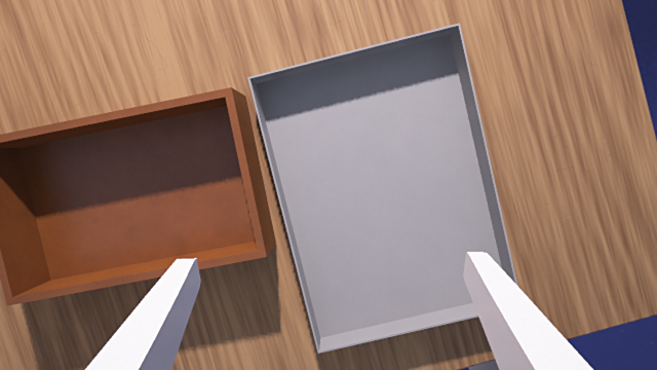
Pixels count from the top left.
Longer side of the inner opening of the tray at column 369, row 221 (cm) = 26
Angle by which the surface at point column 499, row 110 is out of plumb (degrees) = 90
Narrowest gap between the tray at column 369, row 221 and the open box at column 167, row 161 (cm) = 1
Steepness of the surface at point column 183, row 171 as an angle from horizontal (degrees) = 0
